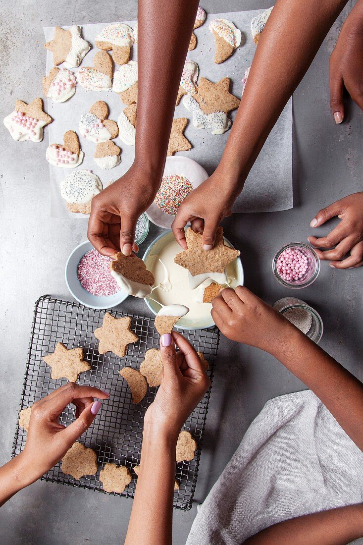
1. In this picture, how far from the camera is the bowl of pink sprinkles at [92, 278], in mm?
764
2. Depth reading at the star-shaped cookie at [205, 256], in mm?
672
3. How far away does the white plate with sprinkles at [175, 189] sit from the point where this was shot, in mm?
743
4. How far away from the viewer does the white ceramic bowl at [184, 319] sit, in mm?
728
